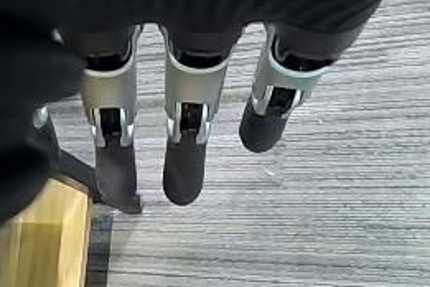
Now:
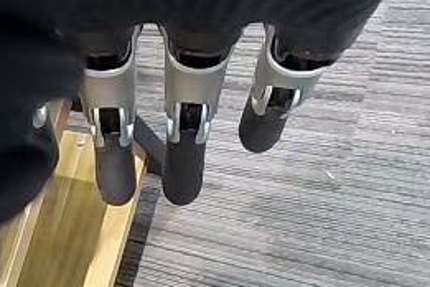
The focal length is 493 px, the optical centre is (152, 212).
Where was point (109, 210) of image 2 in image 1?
[64, 248]
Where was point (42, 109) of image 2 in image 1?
on the gripper
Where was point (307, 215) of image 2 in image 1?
[256, 215]
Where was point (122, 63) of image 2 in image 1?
on the gripper
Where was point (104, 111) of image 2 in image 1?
on the gripper
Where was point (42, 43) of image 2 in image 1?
on the gripper
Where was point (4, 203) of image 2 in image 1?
on the gripper
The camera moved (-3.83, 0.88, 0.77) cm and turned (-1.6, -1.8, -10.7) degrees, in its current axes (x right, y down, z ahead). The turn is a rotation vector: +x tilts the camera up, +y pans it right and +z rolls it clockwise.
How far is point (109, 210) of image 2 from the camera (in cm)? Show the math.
Same point in image 1: (64, 248)
Lens distortion: small
Corrected for the turn = (64, 248) rotated by (1.6, 1.8, 10.7) degrees = (76, 219)
Parallax in x = 76 - 109 = -33 px
Pixels from centre = 76 - 152 = -76 px
Depth = (focal length × move right - pixels from centre × move ahead) / parallax = (493 × (-3.83) - (-76) × 0.77) / (-33) = (-1888.19 - (-58.52)) / (-33) = -1829.67 / (-33) = 55.4 cm
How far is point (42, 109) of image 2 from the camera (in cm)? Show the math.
Same point in image 1: it moves with the camera, so can't triangulate
Depth by eye ≈ 6.1 cm
